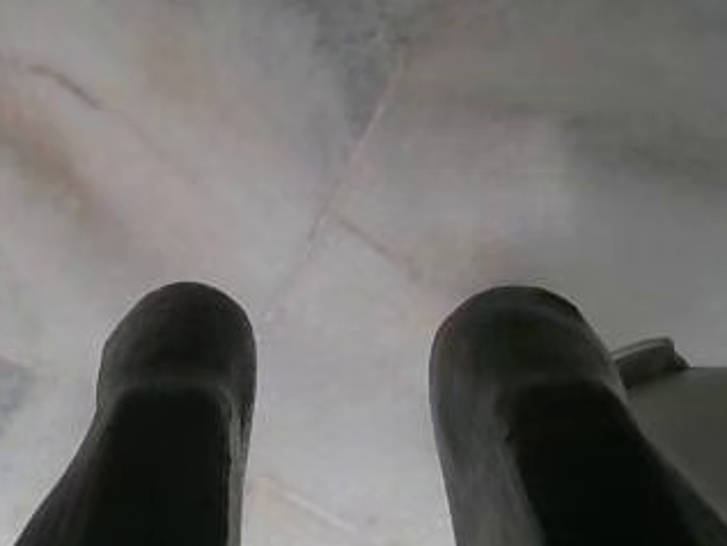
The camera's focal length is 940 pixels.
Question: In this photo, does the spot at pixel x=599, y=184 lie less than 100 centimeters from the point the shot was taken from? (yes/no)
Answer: yes

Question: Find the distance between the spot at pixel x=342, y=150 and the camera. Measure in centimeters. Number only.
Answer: 61.2

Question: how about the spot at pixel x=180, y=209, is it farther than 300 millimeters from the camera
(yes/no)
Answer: yes

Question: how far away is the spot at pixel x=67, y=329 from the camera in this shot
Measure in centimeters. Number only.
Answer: 63.5

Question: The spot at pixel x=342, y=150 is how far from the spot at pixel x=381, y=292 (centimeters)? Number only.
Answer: 9.6

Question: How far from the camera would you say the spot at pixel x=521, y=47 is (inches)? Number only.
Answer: 23.7

